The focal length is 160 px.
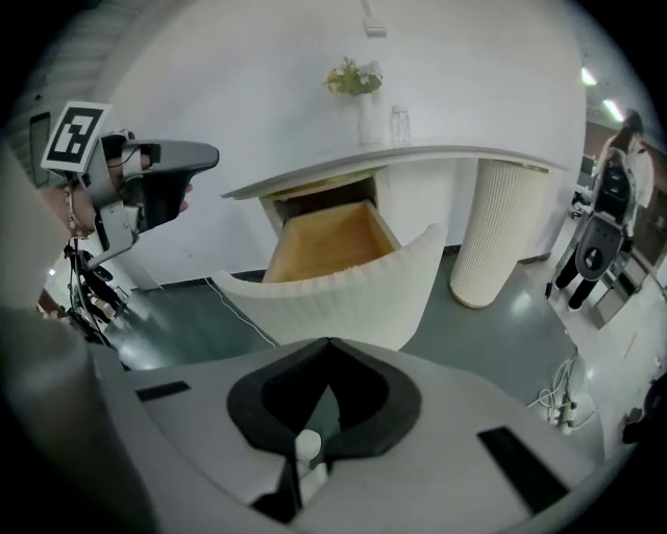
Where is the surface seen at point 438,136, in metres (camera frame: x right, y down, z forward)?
(0.521, -0.629, 0.565)

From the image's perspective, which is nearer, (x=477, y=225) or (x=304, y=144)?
(x=477, y=225)

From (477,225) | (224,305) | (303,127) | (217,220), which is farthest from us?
(224,305)

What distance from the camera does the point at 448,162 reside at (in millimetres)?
637

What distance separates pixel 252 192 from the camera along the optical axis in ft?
0.766

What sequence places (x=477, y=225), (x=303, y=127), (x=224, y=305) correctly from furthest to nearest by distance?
(x=224, y=305)
(x=303, y=127)
(x=477, y=225)

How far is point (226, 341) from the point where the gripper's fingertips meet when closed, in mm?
1196

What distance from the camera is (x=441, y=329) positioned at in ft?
2.305

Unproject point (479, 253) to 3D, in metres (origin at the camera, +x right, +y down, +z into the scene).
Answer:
(0.673, -0.042, 0.566)

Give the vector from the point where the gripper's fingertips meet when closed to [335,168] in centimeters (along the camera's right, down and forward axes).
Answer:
(1.0, -19.5, 10.9)

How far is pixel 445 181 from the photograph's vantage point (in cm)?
70.7

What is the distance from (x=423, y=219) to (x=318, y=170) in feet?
2.879

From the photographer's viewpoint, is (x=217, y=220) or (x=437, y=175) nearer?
(x=437, y=175)

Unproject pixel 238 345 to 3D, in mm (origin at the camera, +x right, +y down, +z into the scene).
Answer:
(-625, 545, 878)

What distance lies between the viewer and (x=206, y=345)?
0.909m

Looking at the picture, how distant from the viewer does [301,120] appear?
0.576m

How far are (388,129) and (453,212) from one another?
628mm

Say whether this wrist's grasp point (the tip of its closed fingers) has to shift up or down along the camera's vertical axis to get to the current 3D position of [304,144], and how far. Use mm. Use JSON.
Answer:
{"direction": "up", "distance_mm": 628}

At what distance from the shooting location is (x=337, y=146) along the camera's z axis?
65.6 centimetres

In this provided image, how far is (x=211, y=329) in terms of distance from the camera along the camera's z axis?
100.5 cm

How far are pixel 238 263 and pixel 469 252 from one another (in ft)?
5.128

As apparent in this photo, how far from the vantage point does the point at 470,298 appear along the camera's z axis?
69.5cm

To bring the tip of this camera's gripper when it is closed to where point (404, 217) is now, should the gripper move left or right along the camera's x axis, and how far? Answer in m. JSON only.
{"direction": "right", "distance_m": 0.433}

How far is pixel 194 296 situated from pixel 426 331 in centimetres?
202.8

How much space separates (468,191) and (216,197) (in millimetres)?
1558

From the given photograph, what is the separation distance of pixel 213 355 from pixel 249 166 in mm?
1241

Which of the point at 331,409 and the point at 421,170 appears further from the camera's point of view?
the point at 421,170
